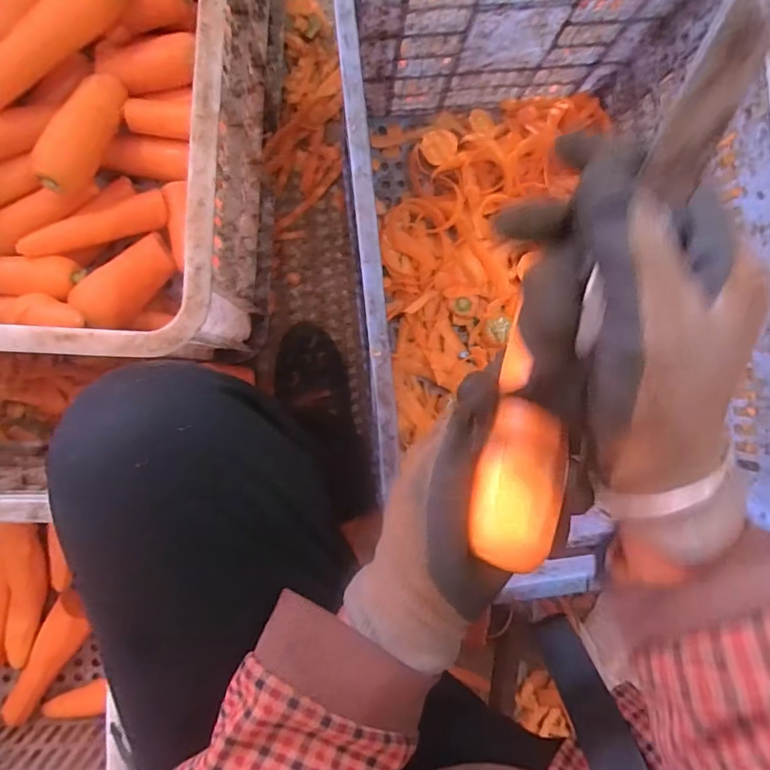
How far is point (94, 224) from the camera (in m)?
0.534
